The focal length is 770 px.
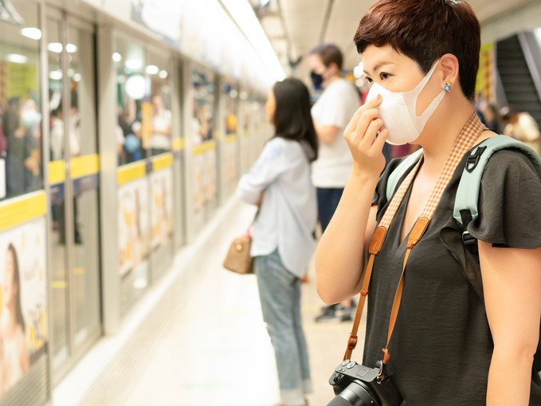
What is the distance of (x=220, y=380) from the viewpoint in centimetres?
435

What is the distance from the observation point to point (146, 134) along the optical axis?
6539mm

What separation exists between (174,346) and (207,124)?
6037 mm

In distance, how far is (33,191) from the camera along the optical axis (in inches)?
141

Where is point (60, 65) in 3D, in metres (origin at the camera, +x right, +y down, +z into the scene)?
(-1.21, -0.79, 4.40)

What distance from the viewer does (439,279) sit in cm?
129

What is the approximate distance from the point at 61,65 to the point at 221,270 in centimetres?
369

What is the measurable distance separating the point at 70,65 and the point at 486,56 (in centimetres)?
859

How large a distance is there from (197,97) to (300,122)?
6286 millimetres

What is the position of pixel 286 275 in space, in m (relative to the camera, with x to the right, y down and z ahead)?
(0.07, 0.33, 3.55)

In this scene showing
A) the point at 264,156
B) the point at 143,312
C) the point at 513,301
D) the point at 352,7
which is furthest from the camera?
the point at 352,7

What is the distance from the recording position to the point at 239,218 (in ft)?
39.6

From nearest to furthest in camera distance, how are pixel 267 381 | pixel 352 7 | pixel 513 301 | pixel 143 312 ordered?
pixel 513 301
pixel 267 381
pixel 143 312
pixel 352 7

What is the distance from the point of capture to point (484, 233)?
119 centimetres

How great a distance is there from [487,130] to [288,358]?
2.31 metres

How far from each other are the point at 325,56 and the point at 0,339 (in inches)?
109

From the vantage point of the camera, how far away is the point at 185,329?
5.49 m

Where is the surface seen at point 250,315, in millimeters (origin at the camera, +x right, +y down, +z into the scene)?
(-151, 849, 5855)

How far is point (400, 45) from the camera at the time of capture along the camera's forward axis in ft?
4.32

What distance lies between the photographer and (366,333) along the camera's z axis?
1465 millimetres

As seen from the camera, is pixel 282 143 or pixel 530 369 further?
pixel 282 143

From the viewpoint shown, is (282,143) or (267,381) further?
(267,381)

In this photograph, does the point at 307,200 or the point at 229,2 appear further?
the point at 229,2
